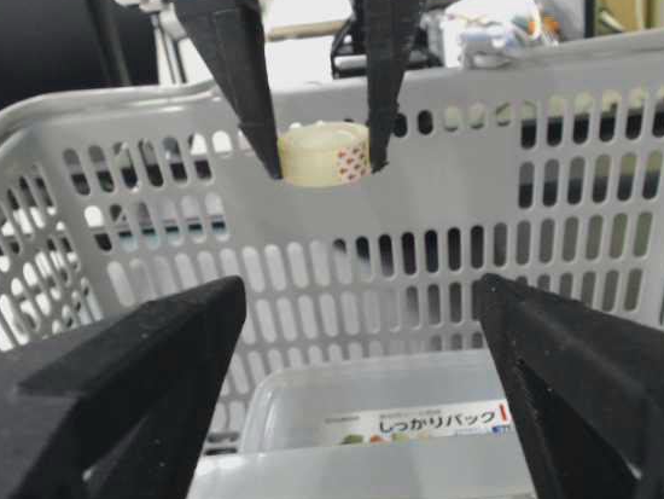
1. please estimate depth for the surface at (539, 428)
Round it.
~12cm.
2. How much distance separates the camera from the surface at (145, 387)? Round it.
~10cm.
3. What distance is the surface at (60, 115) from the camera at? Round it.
~47cm.
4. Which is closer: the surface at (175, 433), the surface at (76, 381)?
The surface at (76, 381).
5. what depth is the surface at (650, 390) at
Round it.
~9cm.
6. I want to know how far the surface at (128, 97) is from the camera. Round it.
~47cm.
